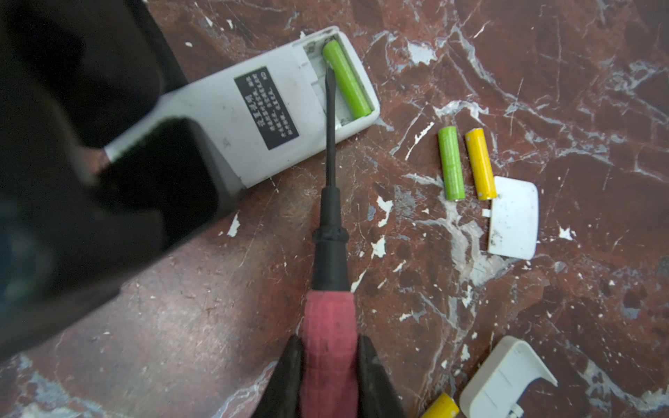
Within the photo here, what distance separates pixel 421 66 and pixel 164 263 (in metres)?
0.190

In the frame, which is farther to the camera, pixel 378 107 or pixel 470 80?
pixel 470 80

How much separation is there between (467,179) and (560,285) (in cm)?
9.8

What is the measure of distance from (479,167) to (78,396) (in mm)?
242

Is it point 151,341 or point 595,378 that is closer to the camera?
point 151,341

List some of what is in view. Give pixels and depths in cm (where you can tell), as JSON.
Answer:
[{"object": "screwdriver", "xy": [327, 253]}, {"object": "green battery", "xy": [451, 162], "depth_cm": 14.6}]

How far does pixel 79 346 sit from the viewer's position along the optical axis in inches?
4.32

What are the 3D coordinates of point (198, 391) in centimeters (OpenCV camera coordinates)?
(-6.4, 8.4, 11.7)

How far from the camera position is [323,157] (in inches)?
5.50

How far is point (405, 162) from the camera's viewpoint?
0.492ft

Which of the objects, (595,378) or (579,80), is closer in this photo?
(595,378)

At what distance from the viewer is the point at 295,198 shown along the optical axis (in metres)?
0.135

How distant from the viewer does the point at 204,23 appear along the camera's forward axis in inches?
5.24

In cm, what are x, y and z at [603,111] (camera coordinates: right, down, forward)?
(21.9, -7.3, 18.6)

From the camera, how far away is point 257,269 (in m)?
0.127

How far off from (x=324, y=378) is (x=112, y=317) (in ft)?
0.358

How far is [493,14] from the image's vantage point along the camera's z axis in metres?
0.173

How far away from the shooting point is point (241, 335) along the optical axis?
123mm
